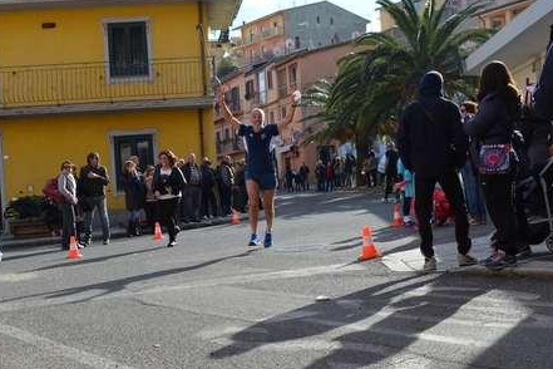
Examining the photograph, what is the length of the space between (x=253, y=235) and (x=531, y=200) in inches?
206

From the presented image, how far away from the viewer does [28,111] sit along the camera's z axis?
30.0 m

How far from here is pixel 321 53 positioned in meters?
76.4

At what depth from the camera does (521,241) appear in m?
9.29

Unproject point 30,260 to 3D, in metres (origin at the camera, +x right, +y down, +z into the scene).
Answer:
(-4.30, 1.33, 15.57)

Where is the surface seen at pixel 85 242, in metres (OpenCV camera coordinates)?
(-4.21, 1.29, 19.65)

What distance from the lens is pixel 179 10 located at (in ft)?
103

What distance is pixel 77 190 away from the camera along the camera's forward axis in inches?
788

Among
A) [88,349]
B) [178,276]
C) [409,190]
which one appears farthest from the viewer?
[409,190]

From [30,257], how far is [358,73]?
23.5m

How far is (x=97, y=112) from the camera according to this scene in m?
30.5

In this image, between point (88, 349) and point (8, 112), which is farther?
point (8, 112)

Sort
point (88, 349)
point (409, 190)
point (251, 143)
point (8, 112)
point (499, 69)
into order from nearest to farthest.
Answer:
point (88, 349) < point (499, 69) < point (251, 143) < point (409, 190) < point (8, 112)

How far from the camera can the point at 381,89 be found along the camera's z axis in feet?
121

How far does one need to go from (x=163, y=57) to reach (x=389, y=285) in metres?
24.0

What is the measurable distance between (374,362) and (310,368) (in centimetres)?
38

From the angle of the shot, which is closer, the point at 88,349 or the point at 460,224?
the point at 88,349

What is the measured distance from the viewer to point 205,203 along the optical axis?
2652cm

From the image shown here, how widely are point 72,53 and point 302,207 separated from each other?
973cm

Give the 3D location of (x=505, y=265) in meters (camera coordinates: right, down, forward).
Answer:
(2.16, 0.76, 8.42)

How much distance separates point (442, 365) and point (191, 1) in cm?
2769

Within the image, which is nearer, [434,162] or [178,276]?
[434,162]

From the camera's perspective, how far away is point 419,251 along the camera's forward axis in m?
11.1
